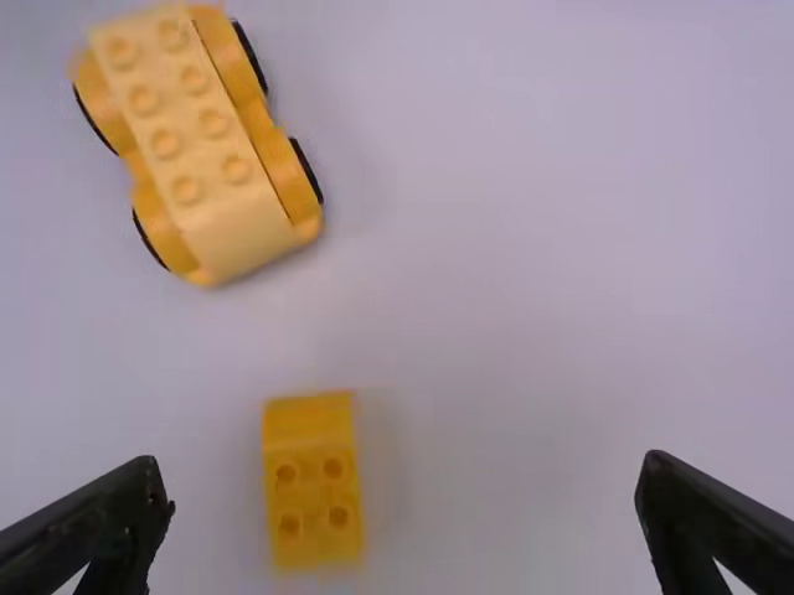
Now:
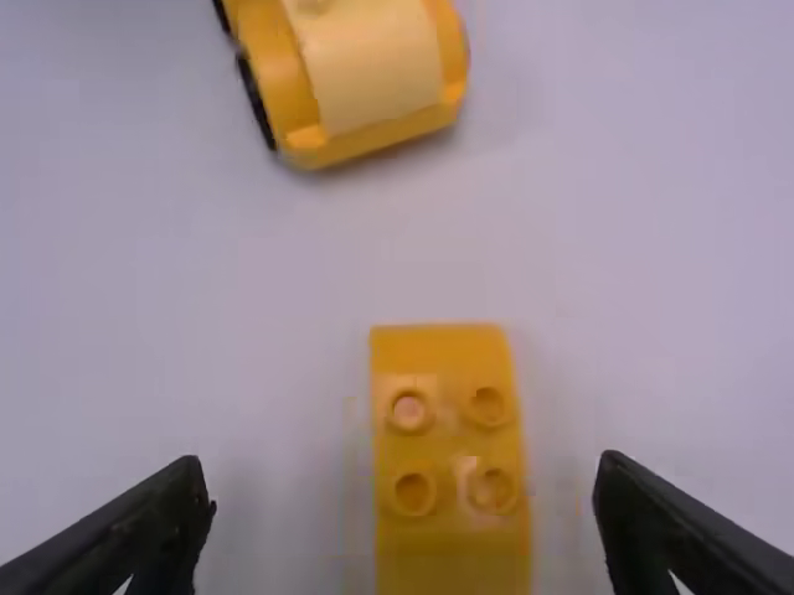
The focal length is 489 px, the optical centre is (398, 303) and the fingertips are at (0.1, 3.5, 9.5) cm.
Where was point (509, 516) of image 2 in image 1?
[352, 538]
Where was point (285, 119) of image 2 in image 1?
[175, 263]
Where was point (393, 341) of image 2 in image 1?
[277, 416]
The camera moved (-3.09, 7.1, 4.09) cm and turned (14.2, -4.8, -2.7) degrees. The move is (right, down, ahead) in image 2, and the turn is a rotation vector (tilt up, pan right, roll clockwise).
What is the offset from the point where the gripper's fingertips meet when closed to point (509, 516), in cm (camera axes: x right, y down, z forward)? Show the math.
In image 1: (352, 538)
Lens distortion: small
With the camera's turn undone = (352, 538) rotated by (-14.2, 4.8, 2.7) degrees = (373, 707)
Parallax in y = 707 - 516 = 191 px
Pixels from centre = 707 - 303 = 404 px
Depth = (focal length * move down - pixels from centre * move ahead) / parallax = (489 * 7.1 - 404 * 4.09) / 191 = (3471.9 - 1652.36) / 191 = 1819.54 / 191 = 9.5 cm
Right of the camera = (x - centre x) * depth / focal length = (509 - 398) * 9.5 / 489 = 2.2 cm
Down from the camera = (y - centre y) * depth / focal length = (516 - 303) * 9.5 / 489 = 4.1 cm
Offset = (right, down, depth) - fingertips = (2.2, 4.1, 9.5) - (0.1, 3.5, 9.5) = (2.1, 0.6, 0.0) cm
Between the fingers? maybe
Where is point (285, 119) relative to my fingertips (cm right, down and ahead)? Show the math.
In image 1: (175, 263)
Lens distortion: small
With the camera's turn undone = (175, 263) rotated by (-14.2, 4.8, 2.7) degrees = (221, 375)
Parallax in y = 375 - 119 = 256 px
Pixels from centre = 375 - 303 = 72 px
Depth = (focal length * move down - pixels from centre * move ahead) / parallax = (489 * 7.1 - 72 * 4.09) / 256 = (3471.9 - 294.48) / 256 = 3177.42 / 256 = 12.4 cm
Right of the camera = (x - centre x) * depth / focal length = (285 - 398) * 12.4 / 489 = -2.9 cm
Down from the camera = (y - centre y) * depth / focal length = (119 - 303) * 12.4 / 489 = -4.7 cm
Offset = (right, down, depth) - fingertips = (-2.9, -4.7, 12.4) - (0.1, 3.5, 9.5) = (-3.0, -8.2, 2.9) cm
Between the fingers? no
